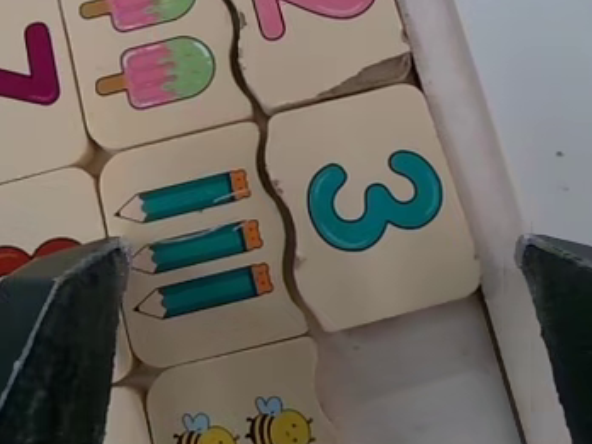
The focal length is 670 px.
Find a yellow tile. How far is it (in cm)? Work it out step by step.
Pixel: (147, 17)
Edge pixels: (76, 60), (230, 23)
Size in the image = √((230 - 76)² + (60 - 23)²) = 158 px
True size ≈ 2.6 cm
Distance = focal length · true size / size in the image = 670 · 2.6 / 158 = 11.0 cm
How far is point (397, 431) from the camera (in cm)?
10.1
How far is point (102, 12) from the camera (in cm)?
11.1
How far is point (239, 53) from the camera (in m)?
0.11
